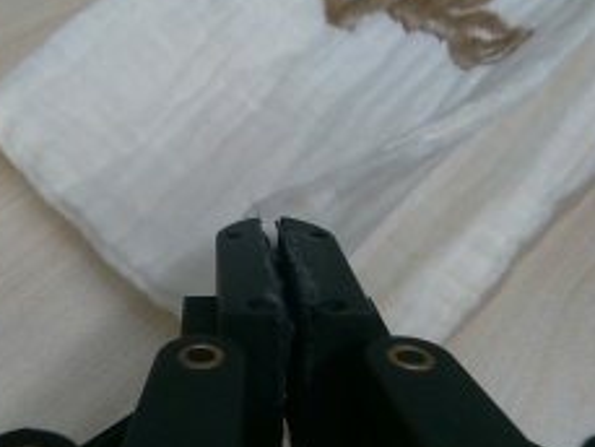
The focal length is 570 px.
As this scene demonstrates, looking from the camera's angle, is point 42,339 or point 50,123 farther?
point 50,123

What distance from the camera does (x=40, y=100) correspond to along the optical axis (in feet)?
0.518

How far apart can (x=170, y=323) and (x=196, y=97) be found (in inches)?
2.83

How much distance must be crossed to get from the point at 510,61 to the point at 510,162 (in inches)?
1.56

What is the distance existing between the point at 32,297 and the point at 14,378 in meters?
0.020

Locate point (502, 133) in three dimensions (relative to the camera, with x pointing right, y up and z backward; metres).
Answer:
(0.062, 0.027, -0.182)

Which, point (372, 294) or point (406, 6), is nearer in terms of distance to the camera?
point (372, 294)

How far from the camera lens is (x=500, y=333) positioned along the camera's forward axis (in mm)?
152

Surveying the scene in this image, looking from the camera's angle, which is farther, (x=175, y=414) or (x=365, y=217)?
(x=365, y=217)

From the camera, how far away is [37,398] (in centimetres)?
12.6

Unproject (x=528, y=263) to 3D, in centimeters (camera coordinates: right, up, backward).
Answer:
(6.2, -1.1, -16.3)

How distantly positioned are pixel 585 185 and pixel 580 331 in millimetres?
46

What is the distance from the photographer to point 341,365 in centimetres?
8.0

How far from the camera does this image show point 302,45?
0.609ft

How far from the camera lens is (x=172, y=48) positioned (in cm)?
17.3

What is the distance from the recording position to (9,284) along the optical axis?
13.7cm

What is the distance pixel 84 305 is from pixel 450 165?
111mm

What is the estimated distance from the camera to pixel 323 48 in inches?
7.36

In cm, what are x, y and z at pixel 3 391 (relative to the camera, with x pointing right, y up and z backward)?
(-7.0, -4.0, -12.5)

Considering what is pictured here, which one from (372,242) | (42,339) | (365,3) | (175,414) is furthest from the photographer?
(365,3)

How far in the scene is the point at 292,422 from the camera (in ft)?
0.275

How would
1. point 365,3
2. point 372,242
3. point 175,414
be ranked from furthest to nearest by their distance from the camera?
point 365,3, point 372,242, point 175,414
